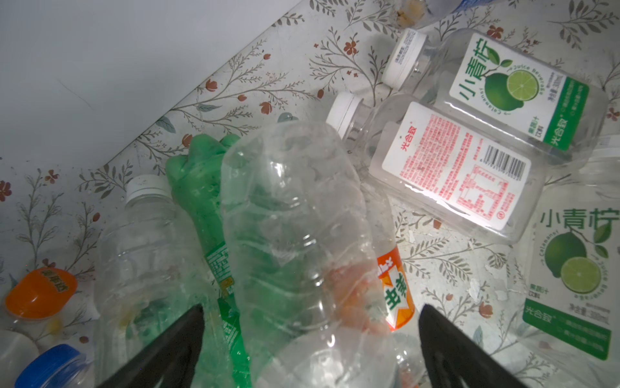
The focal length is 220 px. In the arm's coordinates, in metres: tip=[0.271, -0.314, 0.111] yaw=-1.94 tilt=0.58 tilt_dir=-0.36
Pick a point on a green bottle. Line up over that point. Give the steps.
Green bottle: at (192, 170)
Where the gripper would land: (308, 270)
Error right in the picture ≈ -0.078 m
Error up in the picture ≈ 0.072 m
Picture right, in the arm's axes = (cos(yaw), sin(yaw)) = (cos(-1.94), sin(-1.94)) = (-0.361, -0.933)
Picture up, in the arm's axes = (-sin(yaw), cos(yaw)) = (0.933, -0.361)
Move = error right · picture right + error up · picture up = -0.078 · (-0.361, -0.933) + 0.072 · (0.933, -0.361) = (0.095, 0.047) m
Goal = tip + move = (0.271, -0.314) + (0.095, 0.047) = (0.366, -0.267) m
Length of the move = √(0.095² + 0.047²) = 0.106 m
Lined up before the move (within 0.02 m)? 0.106 ≥ 0.02, so no
